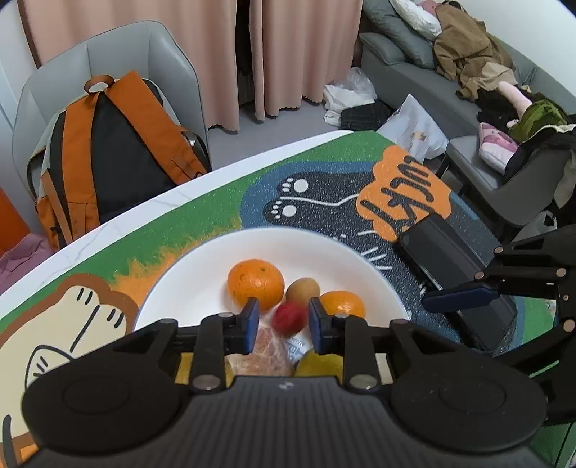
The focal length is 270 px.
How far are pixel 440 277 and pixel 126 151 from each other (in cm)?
51.3

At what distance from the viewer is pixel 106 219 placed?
394 millimetres

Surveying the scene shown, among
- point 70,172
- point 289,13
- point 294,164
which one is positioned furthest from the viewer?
point 289,13

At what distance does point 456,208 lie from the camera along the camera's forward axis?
292 millimetres

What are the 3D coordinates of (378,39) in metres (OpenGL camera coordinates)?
(0.621, 1.332, -1.326)

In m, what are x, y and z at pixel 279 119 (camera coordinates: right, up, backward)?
(-0.035, 0.780, -1.607)

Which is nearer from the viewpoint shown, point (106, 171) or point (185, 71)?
point (106, 171)

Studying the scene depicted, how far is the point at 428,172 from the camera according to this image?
1.067 feet

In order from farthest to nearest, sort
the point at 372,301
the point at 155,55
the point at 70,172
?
the point at 155,55 → the point at 70,172 → the point at 372,301

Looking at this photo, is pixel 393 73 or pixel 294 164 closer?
pixel 294 164

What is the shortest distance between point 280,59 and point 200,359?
160.0cm

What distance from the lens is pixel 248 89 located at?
141.3 cm

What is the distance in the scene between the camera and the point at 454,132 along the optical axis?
1.186m

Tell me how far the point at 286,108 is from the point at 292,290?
1.738 m

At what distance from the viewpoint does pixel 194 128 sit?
50.9cm

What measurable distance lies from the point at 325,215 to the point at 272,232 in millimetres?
84

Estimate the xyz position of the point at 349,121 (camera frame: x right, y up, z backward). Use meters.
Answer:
(0.395, 0.736, -1.516)

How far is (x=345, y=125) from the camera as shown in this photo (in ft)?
4.971

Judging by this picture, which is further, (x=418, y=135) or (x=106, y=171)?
(x=418, y=135)

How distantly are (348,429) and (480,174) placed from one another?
106.1 cm

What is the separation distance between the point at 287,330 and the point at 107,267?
19.9 cm

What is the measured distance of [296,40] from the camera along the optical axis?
3.970 feet

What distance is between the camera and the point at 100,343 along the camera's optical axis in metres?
0.195
